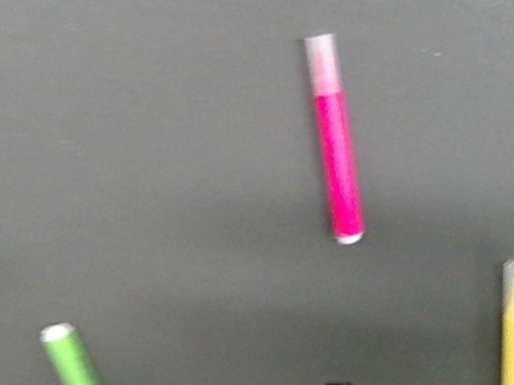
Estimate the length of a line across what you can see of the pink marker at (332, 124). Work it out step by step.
Real size: about 13.4 cm
Endpoints: (320, 35), (350, 243)
Apparent size = sqrt((350 - 320)^2 + (243 - 35)^2) = 210 px
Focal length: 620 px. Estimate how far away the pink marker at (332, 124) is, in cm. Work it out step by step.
Distance from the camera = focal length * real size / apparent size = 620 * 13.4 / 210 = 39.6 cm
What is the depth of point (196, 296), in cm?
41.6
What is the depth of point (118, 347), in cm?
42.5
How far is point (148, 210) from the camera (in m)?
0.40
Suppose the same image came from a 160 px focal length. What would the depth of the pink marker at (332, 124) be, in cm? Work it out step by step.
Distance from the camera = focal length * real size / apparent size = 160 * 13.4 / 210 = 10.2 cm
